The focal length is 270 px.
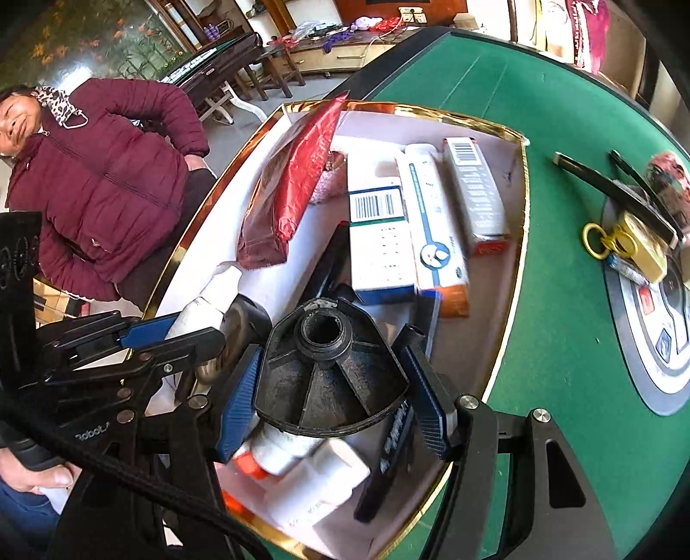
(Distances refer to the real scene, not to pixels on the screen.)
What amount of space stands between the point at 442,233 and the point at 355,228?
0.054 meters

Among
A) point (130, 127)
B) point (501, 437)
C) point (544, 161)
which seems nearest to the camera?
point (501, 437)

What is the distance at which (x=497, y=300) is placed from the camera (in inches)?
5.23

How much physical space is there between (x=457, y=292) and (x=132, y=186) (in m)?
0.592

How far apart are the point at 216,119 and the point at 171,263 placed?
2427mm

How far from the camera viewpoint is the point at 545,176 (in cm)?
16.4

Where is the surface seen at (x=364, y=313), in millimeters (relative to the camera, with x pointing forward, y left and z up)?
(119, -14, -14)

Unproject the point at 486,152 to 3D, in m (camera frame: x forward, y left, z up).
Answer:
(0.162, -0.119, 0.101)

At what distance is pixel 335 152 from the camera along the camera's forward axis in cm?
19.0

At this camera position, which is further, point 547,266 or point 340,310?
point 547,266

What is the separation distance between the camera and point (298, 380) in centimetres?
10.6

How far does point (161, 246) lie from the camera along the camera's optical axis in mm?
508

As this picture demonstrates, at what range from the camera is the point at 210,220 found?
0.667 feet

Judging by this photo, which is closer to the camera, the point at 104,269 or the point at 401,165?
the point at 401,165

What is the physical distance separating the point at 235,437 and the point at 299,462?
69mm

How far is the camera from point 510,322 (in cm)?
10.6

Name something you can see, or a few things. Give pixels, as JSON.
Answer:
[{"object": "black strip", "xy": [613, 190]}, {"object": "maroon padded jacket", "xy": [99, 181]}, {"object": "green felt table", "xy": [561, 323]}]

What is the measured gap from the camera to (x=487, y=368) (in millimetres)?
107
